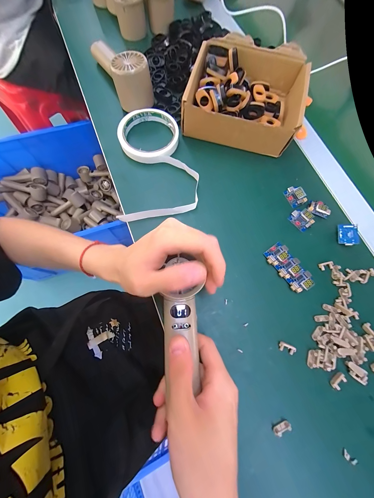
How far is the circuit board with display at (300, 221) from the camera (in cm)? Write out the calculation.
Edge pixels: (293, 210), (310, 227)
Real span ≈ 3.3 cm
Span in the image = √((310 − 293)² + (227 − 210)²) = 24 px
Focal length ≈ 200 px
Depth = focal length × real span ÷ span in the image = 200 × 3.3 ÷ 24 = 27.5 cm
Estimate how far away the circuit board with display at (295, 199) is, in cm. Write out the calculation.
Edge pixels: (290, 186), (301, 205)
Real span ≈ 3.2 cm
Span in the image = √((301 − 290)² + (205 − 186)²) = 22 px
Depth = focal length × real span ÷ span in the image = 200 × 3.2 ÷ 22 = 29.1 cm
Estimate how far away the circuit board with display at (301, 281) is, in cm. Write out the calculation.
Edge pixels: (291, 290), (311, 274)
Real span ≈ 3.2 cm
Span in the image = √((311 − 291)² + (290 − 274)²) = 26 px
Depth = focal length × real span ÷ span in the image = 200 × 3.2 ÷ 26 = 24.6 cm
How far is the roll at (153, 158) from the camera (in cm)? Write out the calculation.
Edge pixels: (156, 108), (156, 217)
Real span ≈ 16.2 cm
Span in the image = 217 − 108 = 109 px
Depth = focal length × real span ÷ span in the image = 200 × 16.2 ÷ 109 = 29.7 cm
